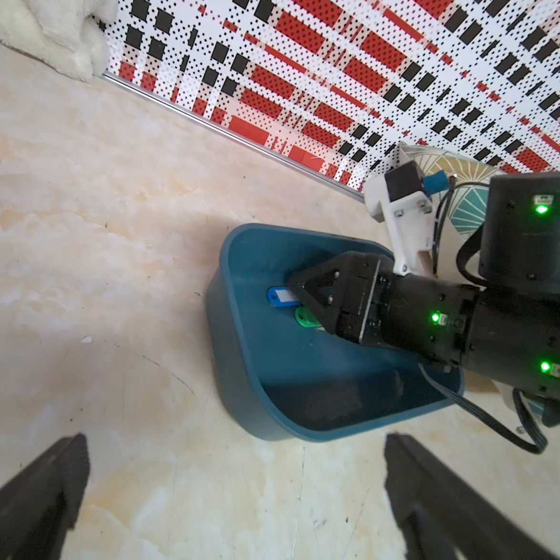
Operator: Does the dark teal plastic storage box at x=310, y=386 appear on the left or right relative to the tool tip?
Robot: right
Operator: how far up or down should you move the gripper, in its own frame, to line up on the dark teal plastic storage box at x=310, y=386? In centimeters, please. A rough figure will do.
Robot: 13 down
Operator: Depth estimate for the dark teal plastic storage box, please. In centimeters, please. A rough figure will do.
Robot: 30
